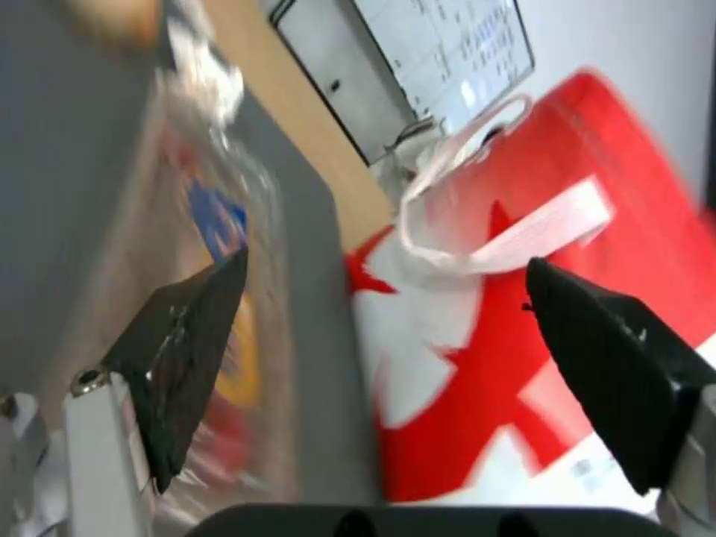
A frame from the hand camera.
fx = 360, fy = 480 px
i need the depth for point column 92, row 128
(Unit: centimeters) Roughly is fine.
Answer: Roughly 21 centimeters from the viewpoint.
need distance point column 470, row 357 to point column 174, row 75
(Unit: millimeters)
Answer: Just about 295 millimeters.
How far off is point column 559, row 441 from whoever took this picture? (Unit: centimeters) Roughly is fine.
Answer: It's 25 centimeters away.
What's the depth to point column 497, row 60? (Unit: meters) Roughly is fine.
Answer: The depth is 2.98 meters.
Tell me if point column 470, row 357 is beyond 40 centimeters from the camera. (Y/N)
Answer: N
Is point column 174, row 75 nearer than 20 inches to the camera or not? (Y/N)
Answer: Y
